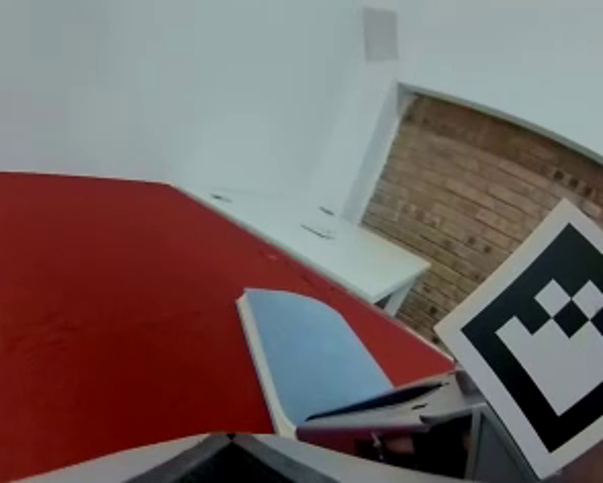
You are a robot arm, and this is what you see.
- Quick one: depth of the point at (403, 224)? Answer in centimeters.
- 152.8 centimeters
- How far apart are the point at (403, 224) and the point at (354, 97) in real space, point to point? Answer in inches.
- 24.8 inches
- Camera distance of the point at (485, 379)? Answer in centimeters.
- 9.7 centimeters
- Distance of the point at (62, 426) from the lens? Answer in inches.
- 4.9 inches
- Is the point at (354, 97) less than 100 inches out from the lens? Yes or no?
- Yes
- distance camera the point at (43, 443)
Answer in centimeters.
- 11.0 centimeters
